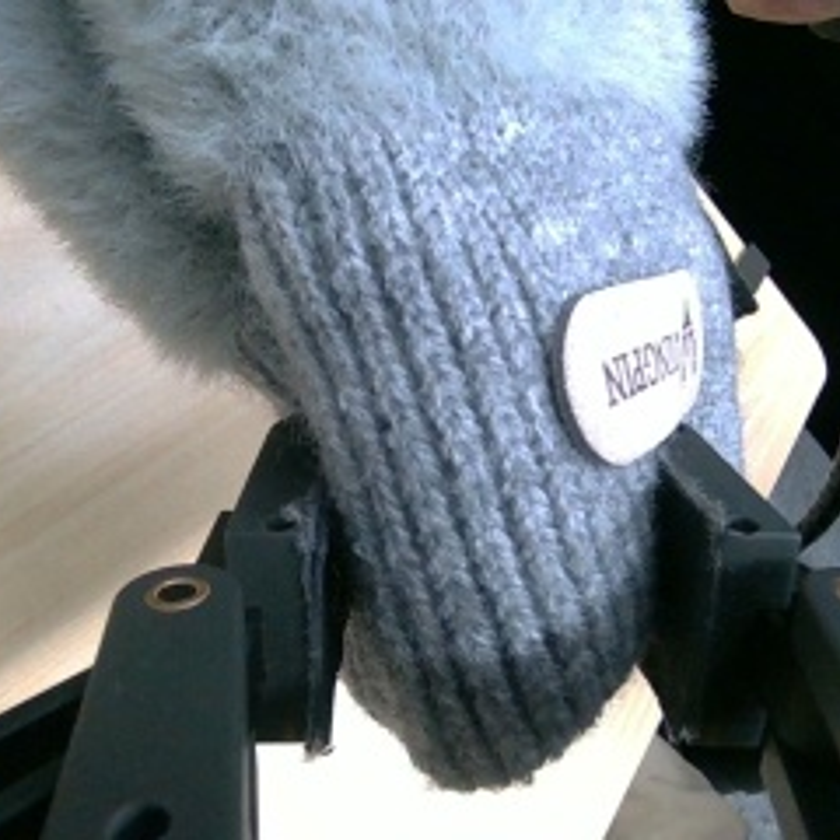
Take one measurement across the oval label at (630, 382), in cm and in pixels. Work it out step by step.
Real size: about 1.9 cm
Edges: (630, 285), (630, 463)
Size in the image = 463 - 285 = 178 px
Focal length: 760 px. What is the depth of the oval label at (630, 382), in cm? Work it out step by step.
Distance = focal length * real size / size in the image = 760 * 1.9 / 178 = 8.1 cm
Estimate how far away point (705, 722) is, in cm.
7.8
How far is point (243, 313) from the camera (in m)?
0.085
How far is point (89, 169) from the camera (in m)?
0.082
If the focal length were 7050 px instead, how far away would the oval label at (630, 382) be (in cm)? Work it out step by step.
Distance = focal length * real size / size in the image = 7050 * 1.9 / 178 = 75.3 cm
